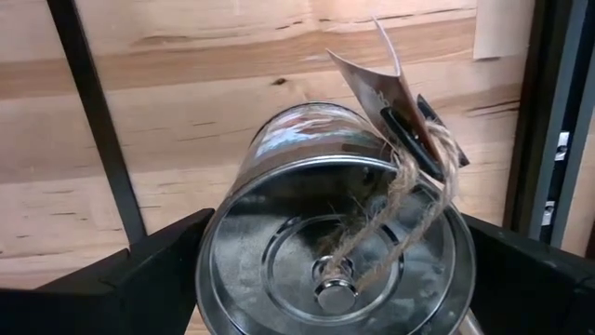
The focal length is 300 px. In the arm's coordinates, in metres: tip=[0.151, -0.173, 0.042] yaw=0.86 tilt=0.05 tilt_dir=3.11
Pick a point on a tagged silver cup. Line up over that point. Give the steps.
Tagged silver cup: pixel (336, 232)
Where the gripper would land: (333, 220)
Offset right in the image ≈ -0.001 m
Offset up in the image ≈ 0.009 m (measured parallel to the ground, though from here the point appears below the landing spot)
Image right, in the arm's axes = (cos(yaw), sin(yaw)) = (cos(0.86), sin(0.86)) = (0.652, 0.758)
Image up, in the arm's axes = (-sin(yaw), cos(yaw)) = (-0.758, 0.652)
Move = offset right × image right + offset up × image up = -0.001 × (0.652, 0.758) + 0.009 × (-0.758, 0.652) = (-0.007, 0.005) m
New position = tip + move = (0.151, -0.173) + (-0.007, 0.005) = (0.144, -0.168) m
Length of the move = √((-0.007)² + 0.005²) = 0.009 m
Lined up before the move (within 0.02 m)? 0.009 < 0.02, so yes
